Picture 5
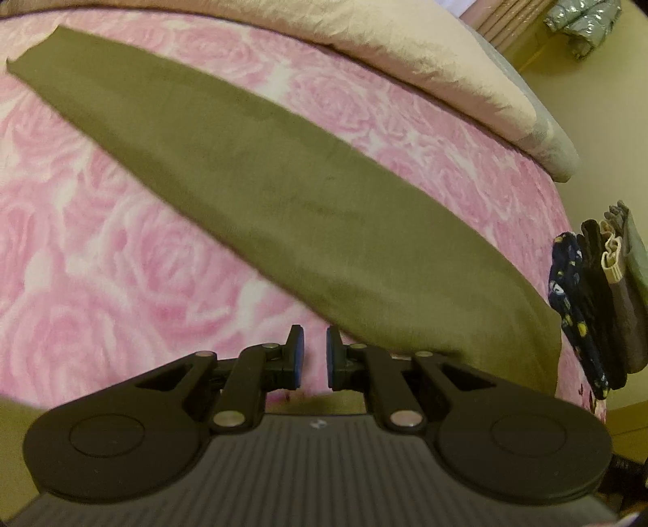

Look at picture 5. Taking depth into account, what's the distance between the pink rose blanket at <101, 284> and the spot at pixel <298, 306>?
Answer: About 5 in
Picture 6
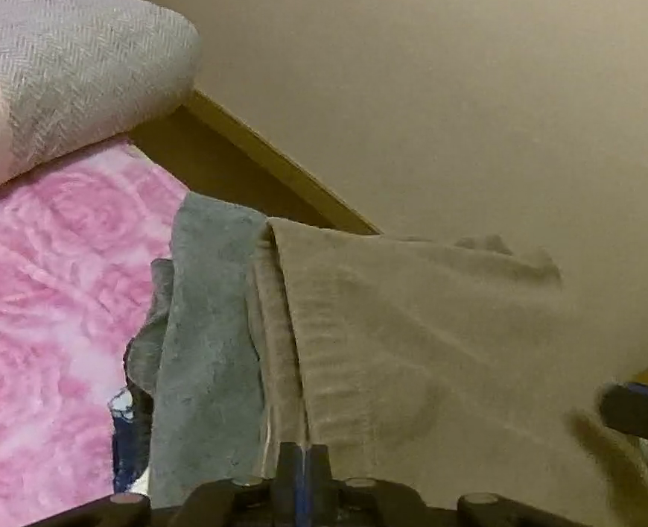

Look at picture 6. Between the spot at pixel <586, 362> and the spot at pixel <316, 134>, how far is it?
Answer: About 45 in
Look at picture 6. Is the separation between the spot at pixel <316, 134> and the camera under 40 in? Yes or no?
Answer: No
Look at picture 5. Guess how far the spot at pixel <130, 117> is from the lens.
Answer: About 8 in
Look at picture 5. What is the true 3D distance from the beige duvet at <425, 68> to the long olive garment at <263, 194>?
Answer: About 15 in
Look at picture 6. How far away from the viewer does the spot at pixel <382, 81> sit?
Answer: About 47 in
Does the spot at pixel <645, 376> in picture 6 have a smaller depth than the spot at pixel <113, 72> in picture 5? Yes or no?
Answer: No
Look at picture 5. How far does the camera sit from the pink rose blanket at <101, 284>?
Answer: About 6 in
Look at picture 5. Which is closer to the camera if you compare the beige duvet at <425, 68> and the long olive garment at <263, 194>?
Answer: The long olive garment
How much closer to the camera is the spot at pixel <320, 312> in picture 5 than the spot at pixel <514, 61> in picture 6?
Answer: 32 in
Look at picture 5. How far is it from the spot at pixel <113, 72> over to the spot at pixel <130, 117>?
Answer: About 3 in
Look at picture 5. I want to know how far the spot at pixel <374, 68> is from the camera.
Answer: About 17 in
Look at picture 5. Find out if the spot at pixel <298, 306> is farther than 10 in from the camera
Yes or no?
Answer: No
